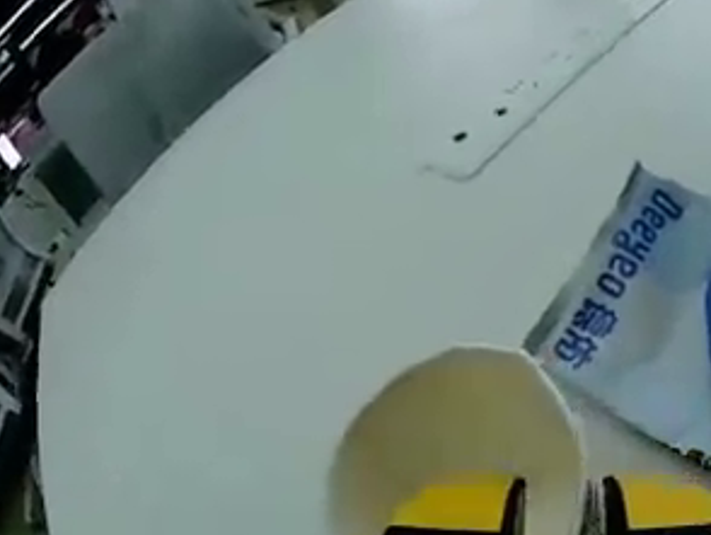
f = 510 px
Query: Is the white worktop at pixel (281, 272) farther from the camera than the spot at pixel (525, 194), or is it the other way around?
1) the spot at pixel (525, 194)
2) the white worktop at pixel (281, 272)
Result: 2)
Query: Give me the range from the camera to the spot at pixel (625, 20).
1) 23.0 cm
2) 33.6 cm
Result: 2)
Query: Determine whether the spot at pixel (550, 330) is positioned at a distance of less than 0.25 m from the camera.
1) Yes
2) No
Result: 1)
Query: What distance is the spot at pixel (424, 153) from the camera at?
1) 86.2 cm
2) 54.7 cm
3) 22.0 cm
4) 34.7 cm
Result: 4)
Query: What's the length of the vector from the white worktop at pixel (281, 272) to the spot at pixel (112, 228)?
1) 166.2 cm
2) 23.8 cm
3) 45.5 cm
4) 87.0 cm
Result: 3)
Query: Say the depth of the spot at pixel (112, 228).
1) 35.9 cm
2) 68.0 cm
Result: 2)
